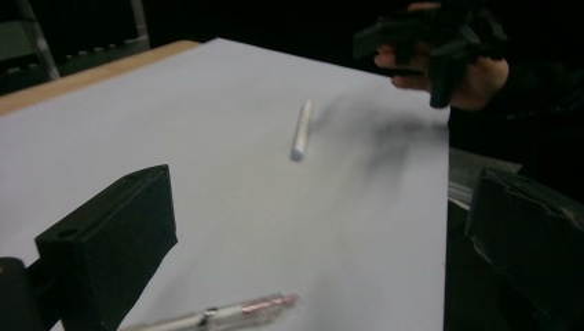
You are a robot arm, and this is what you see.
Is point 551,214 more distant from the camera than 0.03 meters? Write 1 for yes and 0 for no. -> 1
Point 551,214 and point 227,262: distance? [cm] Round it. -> About 20 centimeters.
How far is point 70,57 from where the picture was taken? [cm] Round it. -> It's roughly 203 centimeters from the lens.
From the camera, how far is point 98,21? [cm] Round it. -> It's 211 centimeters away.
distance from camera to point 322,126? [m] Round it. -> About 0.40 meters from the camera.
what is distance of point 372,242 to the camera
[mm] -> Point 372,242 sits about 255 millimeters away.
